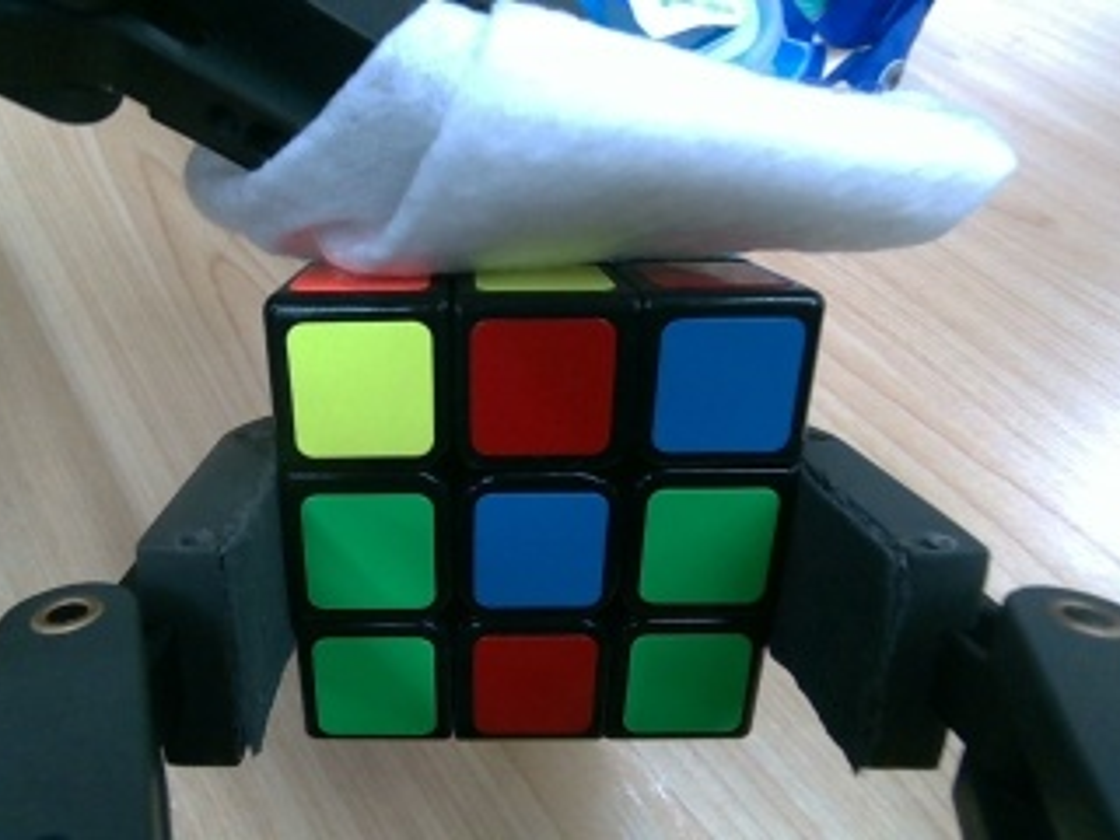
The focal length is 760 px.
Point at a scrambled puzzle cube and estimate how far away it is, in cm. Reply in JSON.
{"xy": [540, 421], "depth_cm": 7.6}
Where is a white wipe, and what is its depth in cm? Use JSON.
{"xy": [530, 138], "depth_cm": 6.3}
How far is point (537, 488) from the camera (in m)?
0.08
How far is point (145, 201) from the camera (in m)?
0.22
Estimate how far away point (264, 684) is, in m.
0.07
